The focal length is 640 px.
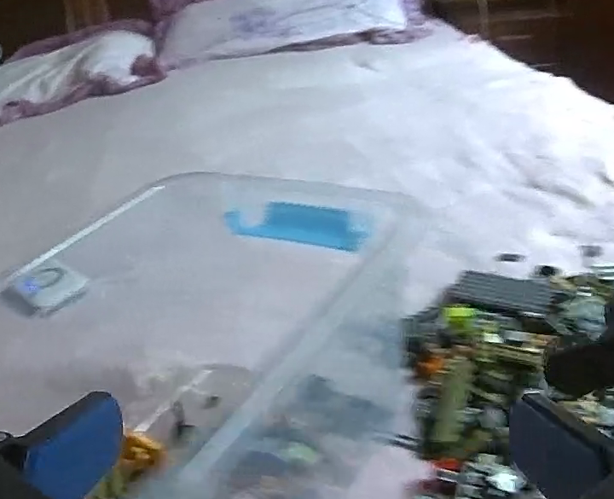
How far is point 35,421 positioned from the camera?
1.379ft

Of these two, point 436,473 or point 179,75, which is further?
point 179,75

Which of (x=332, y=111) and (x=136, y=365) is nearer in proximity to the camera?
(x=136, y=365)

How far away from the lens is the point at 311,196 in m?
0.36

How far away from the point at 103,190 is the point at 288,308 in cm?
43.5

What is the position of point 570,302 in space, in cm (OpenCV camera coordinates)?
(18.9, 3.8, 43.1)

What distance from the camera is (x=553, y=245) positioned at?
0.55 metres

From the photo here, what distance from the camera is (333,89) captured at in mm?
1144

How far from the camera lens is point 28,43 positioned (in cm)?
172.7

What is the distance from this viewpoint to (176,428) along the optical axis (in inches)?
15.55

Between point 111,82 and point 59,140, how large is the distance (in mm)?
349

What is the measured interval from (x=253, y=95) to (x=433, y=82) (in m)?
0.34

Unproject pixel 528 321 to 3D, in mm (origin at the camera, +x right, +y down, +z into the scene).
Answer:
(156, 51, 430)

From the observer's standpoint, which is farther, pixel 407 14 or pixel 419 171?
pixel 407 14

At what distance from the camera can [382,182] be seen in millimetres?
732

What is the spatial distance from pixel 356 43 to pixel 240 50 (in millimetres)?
294

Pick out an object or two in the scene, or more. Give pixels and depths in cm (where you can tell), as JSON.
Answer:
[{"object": "bin", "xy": [305, 312]}, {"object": "bricks", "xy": [484, 397], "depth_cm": 37.0}]

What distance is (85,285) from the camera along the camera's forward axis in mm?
588
